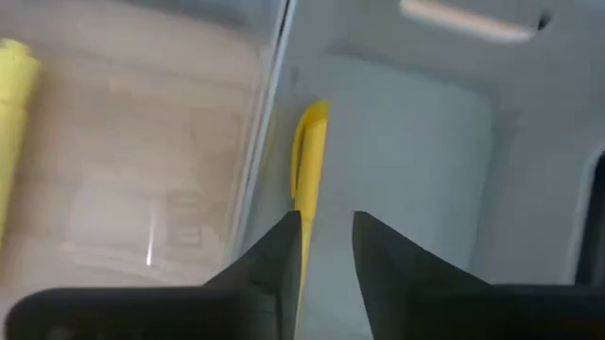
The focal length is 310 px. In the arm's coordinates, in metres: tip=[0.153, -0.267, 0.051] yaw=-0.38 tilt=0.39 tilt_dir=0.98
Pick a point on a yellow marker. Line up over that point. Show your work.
Yellow marker: at (309, 155)
Spot straight below the gripper: (309, 207)
Error right in the picture ≈ -0.001 m
Error up in the picture ≈ 0.027 m
Picture right, in the arm's axes = (cos(yaw), sin(yaw)) = (cos(-0.38), sin(-0.38)) = (0.929, -0.371)
Picture up, in the arm's axes = (-sin(yaw), cos(yaw)) = (0.371, 0.929)
Move = error right × picture right + error up × picture up = -0.001 × (0.929, -0.371) + 0.027 × (0.371, 0.929) = (0.009, 0.025) m
Target = tip + move = (0.153, -0.267) + (0.009, 0.025) = (0.162, -0.242) m
Length of the move = √(0.009² + 0.025²) = 0.027 m
Lined up before the move (within 0.02 m)? 0.027 ≥ 0.02, so no
